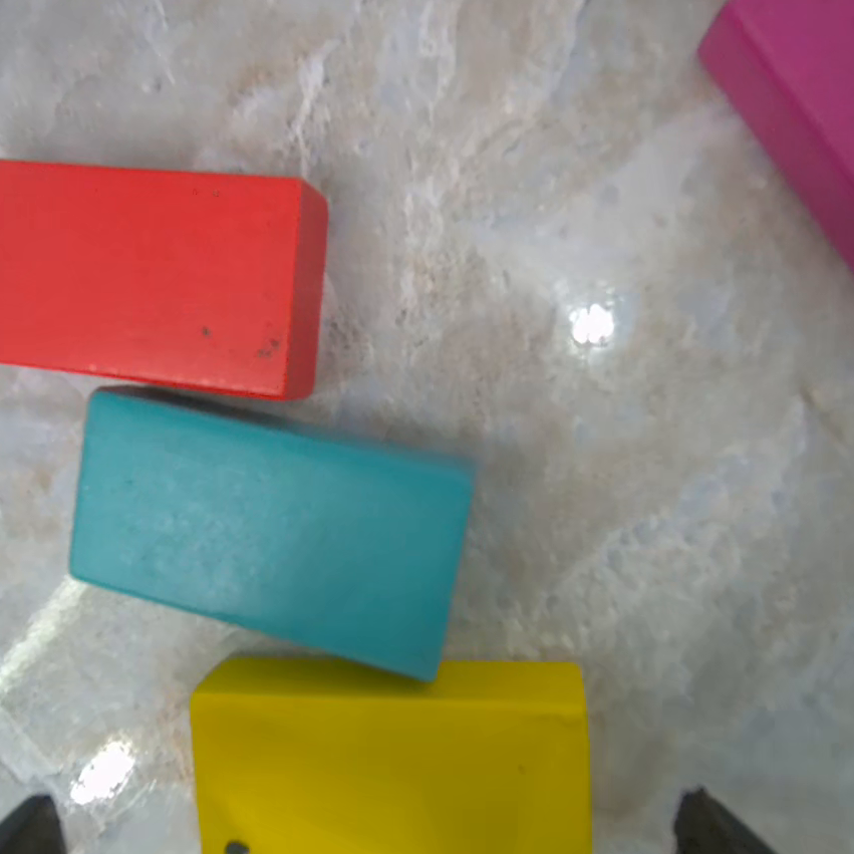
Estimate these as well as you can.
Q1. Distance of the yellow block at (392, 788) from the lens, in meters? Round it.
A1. Around 0.10 meters.

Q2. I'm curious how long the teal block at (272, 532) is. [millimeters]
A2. 60 millimeters.

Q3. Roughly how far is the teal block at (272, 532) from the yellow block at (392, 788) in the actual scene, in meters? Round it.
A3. Approximately 0.04 meters.

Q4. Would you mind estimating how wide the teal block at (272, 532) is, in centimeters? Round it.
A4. 3 centimeters wide.

